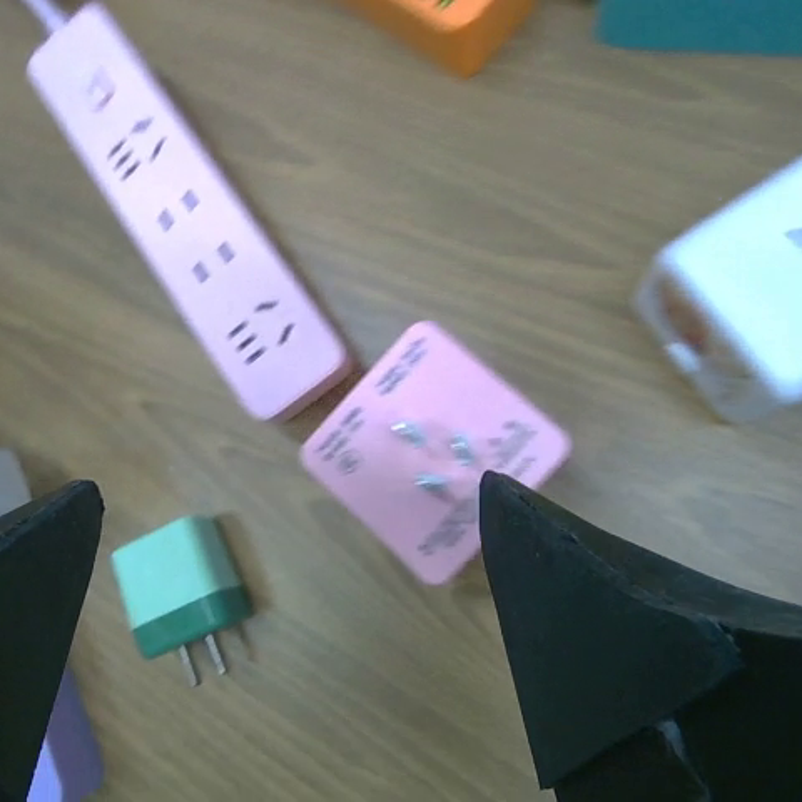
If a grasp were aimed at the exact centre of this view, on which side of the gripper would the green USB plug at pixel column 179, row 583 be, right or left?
left
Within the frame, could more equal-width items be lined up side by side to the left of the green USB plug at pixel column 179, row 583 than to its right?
no
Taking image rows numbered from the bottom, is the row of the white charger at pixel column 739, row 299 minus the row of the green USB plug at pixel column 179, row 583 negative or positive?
positive
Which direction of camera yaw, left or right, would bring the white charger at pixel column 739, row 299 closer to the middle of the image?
right
